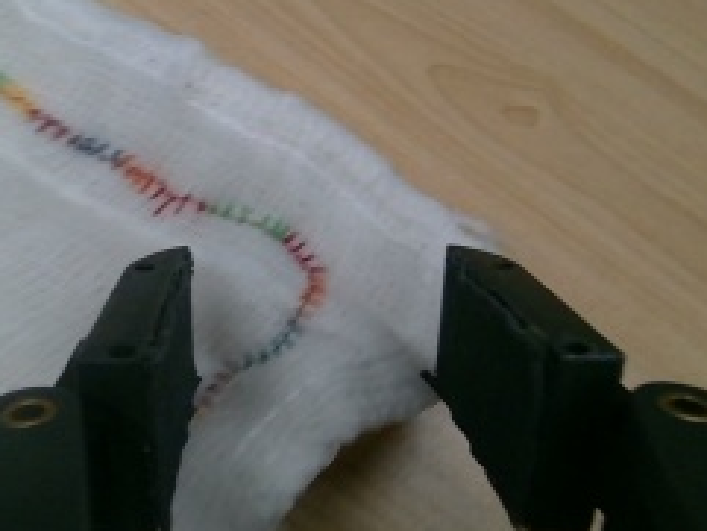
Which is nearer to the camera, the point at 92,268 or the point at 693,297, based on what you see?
the point at 92,268

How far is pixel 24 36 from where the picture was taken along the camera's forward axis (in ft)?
0.41

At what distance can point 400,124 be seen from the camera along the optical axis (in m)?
0.14

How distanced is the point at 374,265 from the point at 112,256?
0.05 metres

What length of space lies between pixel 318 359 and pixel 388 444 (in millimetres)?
23

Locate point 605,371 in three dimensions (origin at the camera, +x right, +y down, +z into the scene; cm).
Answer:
(2.6, 1.1, 7.2)

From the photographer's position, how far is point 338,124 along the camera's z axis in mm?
138

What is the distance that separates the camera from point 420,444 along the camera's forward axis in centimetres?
11.2

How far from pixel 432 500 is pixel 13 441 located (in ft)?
0.26

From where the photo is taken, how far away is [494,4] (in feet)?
0.55

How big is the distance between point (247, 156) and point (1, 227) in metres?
0.05

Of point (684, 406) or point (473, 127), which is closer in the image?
point (684, 406)

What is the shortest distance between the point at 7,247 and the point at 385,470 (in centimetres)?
7.8

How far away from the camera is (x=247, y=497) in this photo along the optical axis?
0.284 feet

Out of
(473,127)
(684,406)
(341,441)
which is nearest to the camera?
(684,406)

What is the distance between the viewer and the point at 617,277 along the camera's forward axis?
146 mm

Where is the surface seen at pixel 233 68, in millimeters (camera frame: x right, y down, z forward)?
(-26, -43, 136)

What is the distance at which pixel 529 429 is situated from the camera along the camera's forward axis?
7.6 centimetres

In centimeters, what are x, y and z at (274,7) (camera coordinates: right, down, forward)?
(-1.9, -6.0, 14.6)

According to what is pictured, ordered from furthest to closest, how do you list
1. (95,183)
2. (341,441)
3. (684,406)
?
(95,183), (341,441), (684,406)

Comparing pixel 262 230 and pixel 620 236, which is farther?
pixel 620 236

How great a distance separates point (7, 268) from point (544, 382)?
0.09m

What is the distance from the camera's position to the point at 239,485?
0.285 ft
